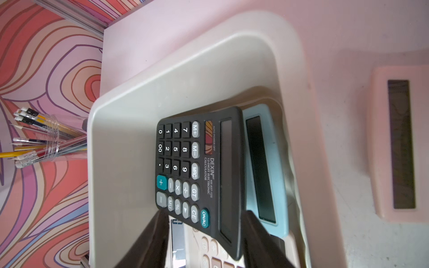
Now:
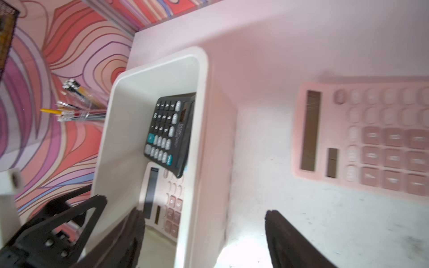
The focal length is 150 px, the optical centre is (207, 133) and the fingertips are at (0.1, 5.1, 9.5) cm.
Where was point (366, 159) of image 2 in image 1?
out of view
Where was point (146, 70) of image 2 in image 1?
[133, 89]
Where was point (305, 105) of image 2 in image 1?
[388, 104]
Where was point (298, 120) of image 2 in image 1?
[380, 130]
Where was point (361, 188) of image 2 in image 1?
out of view
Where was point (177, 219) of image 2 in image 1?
out of view
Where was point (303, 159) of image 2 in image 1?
[394, 191]
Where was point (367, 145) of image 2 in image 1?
out of view
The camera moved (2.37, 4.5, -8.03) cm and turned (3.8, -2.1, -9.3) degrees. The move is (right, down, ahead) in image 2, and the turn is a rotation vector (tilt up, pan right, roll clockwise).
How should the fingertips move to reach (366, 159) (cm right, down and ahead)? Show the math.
Match in image 1: out of view, so can't triangulate
Depth by eye ≈ 17.2 cm
Right of the camera ≈ 18.3 cm
Down from the camera ≈ 2.7 cm
Offset = (right, down, depth) − fingertips = (18.3, 2.7, 17.2) − (0.1, 5.1, 9.5) = (18.2, -2.4, 7.7) cm
Between the fingers? no
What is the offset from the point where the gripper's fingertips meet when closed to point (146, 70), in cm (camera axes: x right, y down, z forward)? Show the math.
Match in image 1: (133, 89)
Lens distortion: small, but non-square pixels can throw off triangulation
Depth by eye ≈ 23.1 cm
Right of the camera ≈ -9.4 cm
Down from the camera ≈ -9.1 cm
Offset = (right, down, depth) − fingertips = (-9.4, -9.1, 23.1) − (0.1, 5.1, 9.5) = (-9.5, -14.2, 13.6) cm
Between the fingers? no
